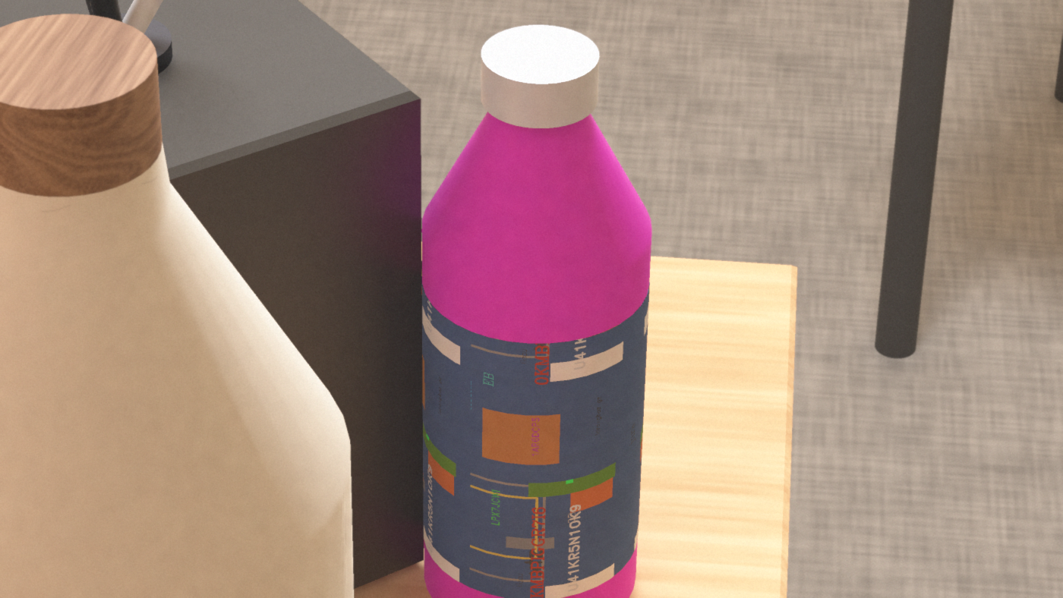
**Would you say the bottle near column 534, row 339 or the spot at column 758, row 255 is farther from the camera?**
The spot at column 758, row 255

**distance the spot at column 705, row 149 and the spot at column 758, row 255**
0.15 m

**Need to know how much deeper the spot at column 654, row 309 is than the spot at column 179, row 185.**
0.23 m

